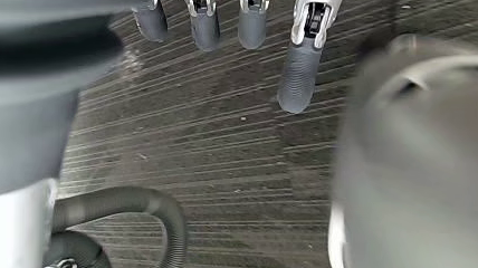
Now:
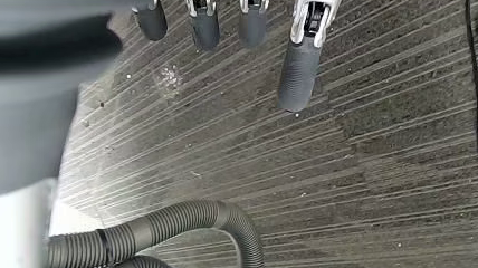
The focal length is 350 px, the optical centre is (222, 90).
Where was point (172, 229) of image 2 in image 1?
[104, 210]
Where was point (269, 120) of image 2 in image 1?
[218, 118]
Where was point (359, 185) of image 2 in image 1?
[285, 190]
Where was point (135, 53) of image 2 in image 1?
hidden
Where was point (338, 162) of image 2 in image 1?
[272, 167]
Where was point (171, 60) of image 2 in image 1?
[134, 45]
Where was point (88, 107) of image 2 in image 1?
hidden
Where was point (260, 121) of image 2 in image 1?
[210, 118]
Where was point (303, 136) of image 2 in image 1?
[245, 139]
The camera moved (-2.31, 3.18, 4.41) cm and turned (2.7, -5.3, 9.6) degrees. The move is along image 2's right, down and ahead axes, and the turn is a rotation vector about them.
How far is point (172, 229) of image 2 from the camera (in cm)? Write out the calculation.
Match in image 1: (104, 210)
Lens distortion: small
With the camera's turn undone = (104, 210) rotated by (-2.7, 5.3, -9.6) degrees = (160, 241)
Parallax in x = 160 - 172 = -12 px
Pixels from centre = 160 - 222 = -62 px
Depth = (focal length · move right - pixels from centre · move ahead) / parallax = (350 · (-2.31) - (-62) · 4.41) / (-12) = (-808.5 - (-273.42)) / (-12) = -535.08 / (-12) = 44.6 cm
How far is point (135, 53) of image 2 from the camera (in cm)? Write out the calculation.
Match in image 1: hidden, so can't triangulate
Depth by eye ≈ 90.9 cm
